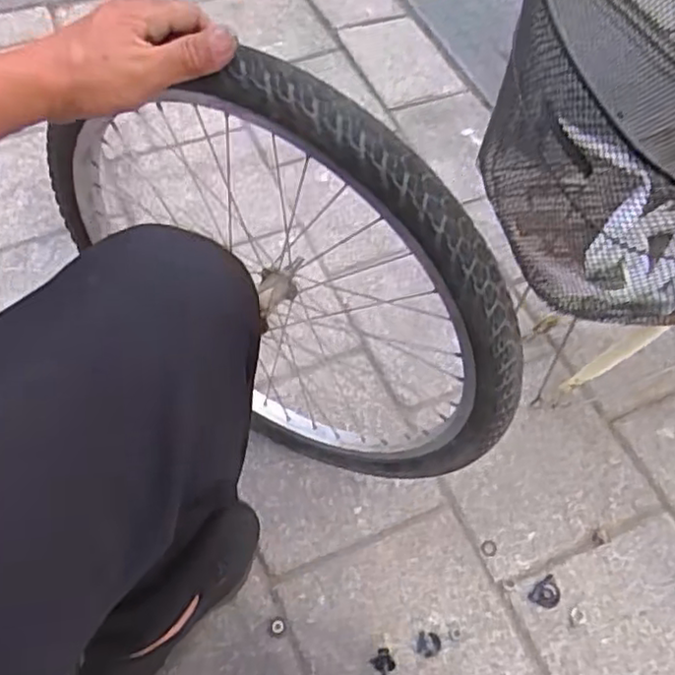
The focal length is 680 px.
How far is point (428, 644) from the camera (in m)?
0.777
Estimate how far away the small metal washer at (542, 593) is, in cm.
80.9
